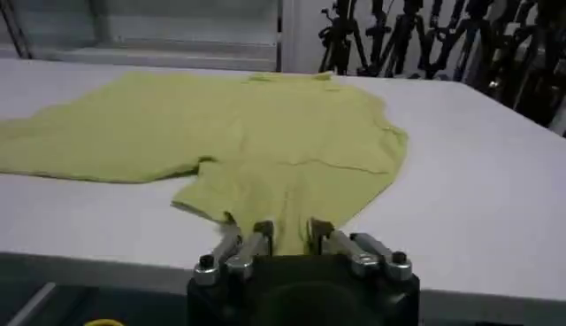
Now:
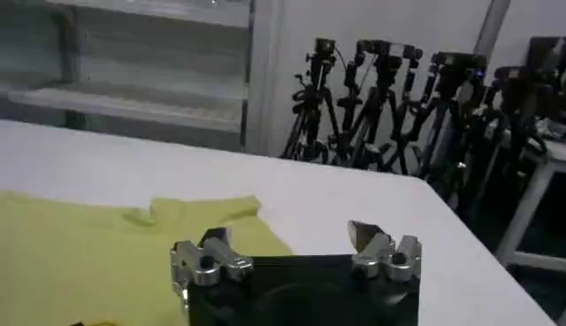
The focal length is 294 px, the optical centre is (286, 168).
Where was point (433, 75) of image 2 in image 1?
out of view
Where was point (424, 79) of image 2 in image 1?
[453, 3]
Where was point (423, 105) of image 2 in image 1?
[451, 31]
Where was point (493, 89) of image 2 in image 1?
[528, 4]
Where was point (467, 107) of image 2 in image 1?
[500, 22]
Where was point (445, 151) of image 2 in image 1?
[474, 76]
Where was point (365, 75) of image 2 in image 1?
[392, 2]
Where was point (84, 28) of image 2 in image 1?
out of view
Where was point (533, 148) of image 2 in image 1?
out of view
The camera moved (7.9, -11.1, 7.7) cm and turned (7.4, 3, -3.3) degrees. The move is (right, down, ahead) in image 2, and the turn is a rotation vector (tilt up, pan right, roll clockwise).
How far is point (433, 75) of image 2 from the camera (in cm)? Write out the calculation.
In image 1: out of view, so can't triangulate
Depth ≈ 130.8 cm
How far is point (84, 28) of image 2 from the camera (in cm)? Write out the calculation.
In image 1: out of view, so can't triangulate
Depth ≈ 134.6 cm
